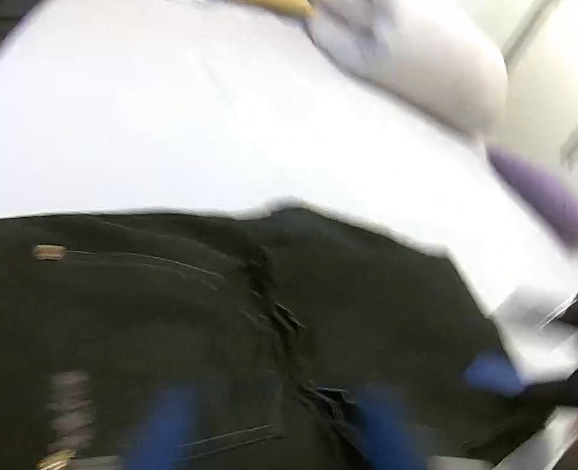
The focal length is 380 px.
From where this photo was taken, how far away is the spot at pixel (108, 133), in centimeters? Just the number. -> 42.6
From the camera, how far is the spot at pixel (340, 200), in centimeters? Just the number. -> 52.7
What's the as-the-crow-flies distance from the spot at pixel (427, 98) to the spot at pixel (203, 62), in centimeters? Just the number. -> 71.9
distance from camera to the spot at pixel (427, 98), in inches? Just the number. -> 44.0
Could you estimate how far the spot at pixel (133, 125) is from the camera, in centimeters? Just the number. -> 46.1
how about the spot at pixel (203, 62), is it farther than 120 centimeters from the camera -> no
